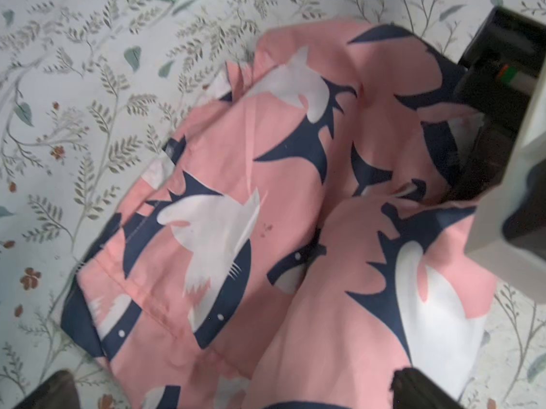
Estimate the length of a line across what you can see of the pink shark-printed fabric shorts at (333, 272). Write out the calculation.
Physical size ≈ 24.2 cm
Edge pixels: (157, 159), (472, 362)
Size in pixels = sqrt((472 - 157)^2 + (362 - 159)^2) = 375 px
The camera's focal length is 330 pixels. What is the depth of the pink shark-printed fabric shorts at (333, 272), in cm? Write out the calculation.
Distance from the camera = focal length * physical size / size in pixels = 330 * 24.2 / 375 = 21.3 cm
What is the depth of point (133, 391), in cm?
21.0
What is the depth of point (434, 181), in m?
0.20
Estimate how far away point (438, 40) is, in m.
0.31
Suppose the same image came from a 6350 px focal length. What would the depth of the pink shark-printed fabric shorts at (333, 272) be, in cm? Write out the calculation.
Distance from the camera = focal length * physical size / size in pixels = 6350 * 24.2 / 375 = 409.8 cm
